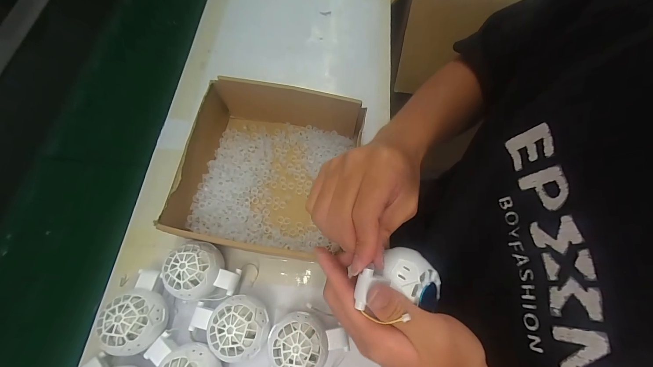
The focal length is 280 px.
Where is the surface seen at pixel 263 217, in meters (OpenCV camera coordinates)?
(-0.082, 0.044, 0.370)

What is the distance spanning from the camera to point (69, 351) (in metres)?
0.368

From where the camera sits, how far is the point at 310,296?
34.1 cm

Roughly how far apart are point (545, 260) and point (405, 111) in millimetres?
188

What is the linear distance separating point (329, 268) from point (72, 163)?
1.411ft

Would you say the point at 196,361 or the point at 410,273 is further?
the point at 196,361

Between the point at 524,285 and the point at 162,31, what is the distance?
646 mm

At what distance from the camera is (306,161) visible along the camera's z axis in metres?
0.398

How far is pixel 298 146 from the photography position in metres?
0.408

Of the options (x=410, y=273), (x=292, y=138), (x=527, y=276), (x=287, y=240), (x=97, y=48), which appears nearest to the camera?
(x=410, y=273)

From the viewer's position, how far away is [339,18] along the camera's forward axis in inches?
20.04

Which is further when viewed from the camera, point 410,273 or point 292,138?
point 292,138

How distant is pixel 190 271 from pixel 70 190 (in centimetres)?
26.4

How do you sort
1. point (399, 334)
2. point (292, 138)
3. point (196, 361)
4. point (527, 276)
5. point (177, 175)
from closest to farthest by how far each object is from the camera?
point (399, 334) → point (527, 276) → point (196, 361) → point (177, 175) → point (292, 138)

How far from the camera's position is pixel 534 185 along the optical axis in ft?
0.755

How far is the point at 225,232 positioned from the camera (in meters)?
0.353

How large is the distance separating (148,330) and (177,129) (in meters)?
0.272

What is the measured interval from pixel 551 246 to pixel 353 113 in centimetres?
25.5

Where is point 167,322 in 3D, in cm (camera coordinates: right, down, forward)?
(-17.4, 15.2, 31.0)

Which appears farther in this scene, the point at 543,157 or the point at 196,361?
the point at 196,361

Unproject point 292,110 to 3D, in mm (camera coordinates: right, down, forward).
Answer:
(-48, -102, 398)

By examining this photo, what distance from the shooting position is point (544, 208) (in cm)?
22.2

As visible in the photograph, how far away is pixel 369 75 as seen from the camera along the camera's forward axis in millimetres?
529
